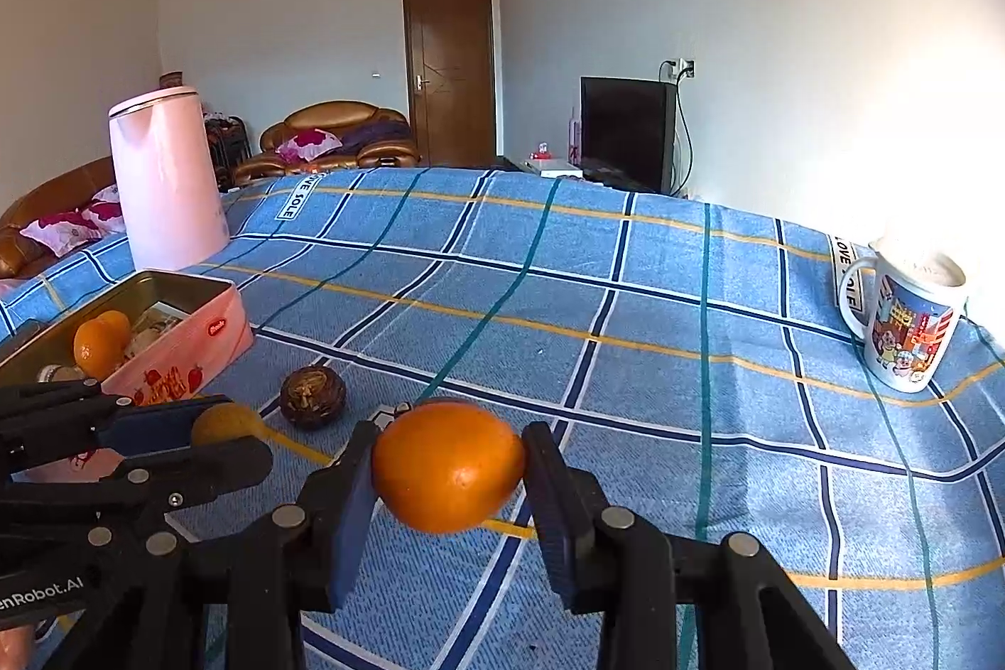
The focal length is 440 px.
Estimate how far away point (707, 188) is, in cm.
136.0
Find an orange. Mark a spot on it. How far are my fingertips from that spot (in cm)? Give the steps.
Where the fingertips would meet: pixel (452, 440), depth ~ 12.9 cm
Orange: pixel (449, 464), depth ~ 9.6 cm
Forward = object depth - fingertip depth = 9.6 - 12.9 = -3.3 cm
Right of the fingertips ~ -0.1 cm
Down from the fingertips ~ -0.4 cm
Total distance = sqrt(forward**2 + right**2 + down**2) = sqrt((-3.3)**2 + (-0.1)**2 + (-0.4)**2) = 3.3 cm
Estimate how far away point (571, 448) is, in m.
0.20
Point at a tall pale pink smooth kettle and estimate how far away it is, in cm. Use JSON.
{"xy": [160, 156], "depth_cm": 38.7}
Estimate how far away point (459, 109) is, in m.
4.09
